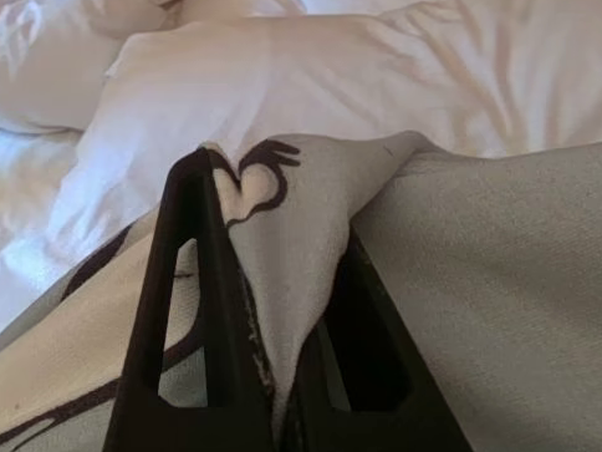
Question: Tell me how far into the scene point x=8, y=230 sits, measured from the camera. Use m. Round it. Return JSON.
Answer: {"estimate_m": 0.98}

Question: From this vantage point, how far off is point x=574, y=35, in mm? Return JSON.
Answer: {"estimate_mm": 897}

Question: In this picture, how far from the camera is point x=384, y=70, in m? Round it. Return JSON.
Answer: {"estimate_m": 0.92}

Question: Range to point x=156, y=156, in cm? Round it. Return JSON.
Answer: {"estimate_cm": 90}

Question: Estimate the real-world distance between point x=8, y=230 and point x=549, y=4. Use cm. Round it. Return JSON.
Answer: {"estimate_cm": 70}

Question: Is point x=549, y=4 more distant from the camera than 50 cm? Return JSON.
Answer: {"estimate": true}

